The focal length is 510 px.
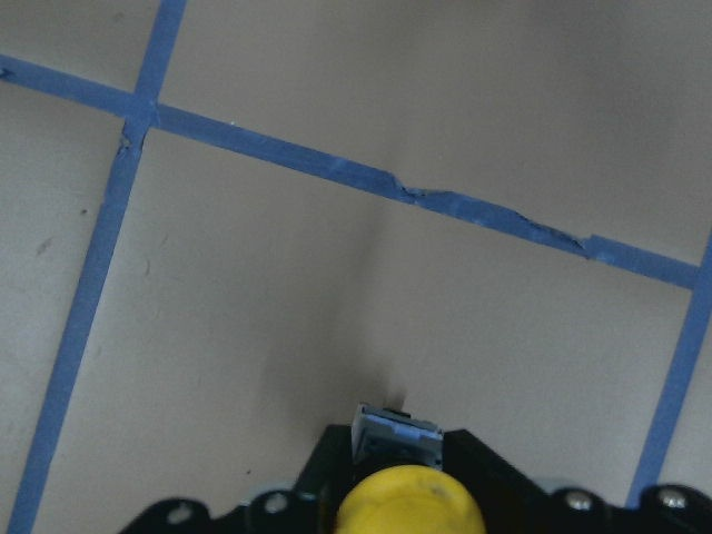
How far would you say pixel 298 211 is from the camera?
0.677ft

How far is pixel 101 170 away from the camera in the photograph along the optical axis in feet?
0.675

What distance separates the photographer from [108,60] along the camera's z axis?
0.205 m

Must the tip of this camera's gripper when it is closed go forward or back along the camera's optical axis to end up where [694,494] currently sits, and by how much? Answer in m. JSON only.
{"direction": "back", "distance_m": 0.056}

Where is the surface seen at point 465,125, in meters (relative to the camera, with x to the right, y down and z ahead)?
(0.041, -0.055, 0.206)

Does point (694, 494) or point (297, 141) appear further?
point (297, 141)

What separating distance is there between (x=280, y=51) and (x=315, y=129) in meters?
0.034

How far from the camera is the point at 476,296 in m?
0.208

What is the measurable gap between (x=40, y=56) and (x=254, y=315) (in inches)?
5.29

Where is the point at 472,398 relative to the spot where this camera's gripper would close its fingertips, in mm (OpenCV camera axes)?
(34, -5, 49)

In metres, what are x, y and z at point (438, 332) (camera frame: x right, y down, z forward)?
(0.031, 0.028, 0.208)

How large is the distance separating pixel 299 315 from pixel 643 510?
136mm

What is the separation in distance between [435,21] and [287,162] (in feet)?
0.267

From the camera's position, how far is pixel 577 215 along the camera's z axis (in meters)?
0.207

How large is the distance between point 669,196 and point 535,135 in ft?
0.195

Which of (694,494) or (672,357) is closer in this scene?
(694,494)

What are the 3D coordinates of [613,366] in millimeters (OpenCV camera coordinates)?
(102, 42, 209)

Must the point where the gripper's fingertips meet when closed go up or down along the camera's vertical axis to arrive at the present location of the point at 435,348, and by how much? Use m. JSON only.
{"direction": "up", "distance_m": 0.026}

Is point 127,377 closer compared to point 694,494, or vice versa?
point 694,494

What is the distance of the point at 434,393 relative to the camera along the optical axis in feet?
0.685

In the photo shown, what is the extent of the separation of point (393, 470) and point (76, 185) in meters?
0.169

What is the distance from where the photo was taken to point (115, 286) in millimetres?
207

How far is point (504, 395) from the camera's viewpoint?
0.686 feet

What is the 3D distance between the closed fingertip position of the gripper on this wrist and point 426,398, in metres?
0.052

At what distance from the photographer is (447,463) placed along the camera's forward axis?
135 mm
